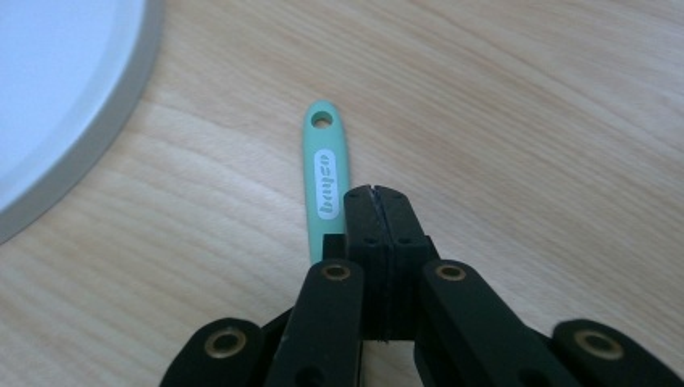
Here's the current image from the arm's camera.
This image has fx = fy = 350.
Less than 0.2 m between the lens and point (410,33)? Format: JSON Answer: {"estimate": true}
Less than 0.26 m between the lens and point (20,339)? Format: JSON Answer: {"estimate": true}
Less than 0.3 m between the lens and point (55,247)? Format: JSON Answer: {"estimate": true}
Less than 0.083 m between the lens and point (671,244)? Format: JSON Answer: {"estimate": false}
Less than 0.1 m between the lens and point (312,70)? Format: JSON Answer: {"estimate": false}
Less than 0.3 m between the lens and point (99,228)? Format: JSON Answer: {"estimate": true}
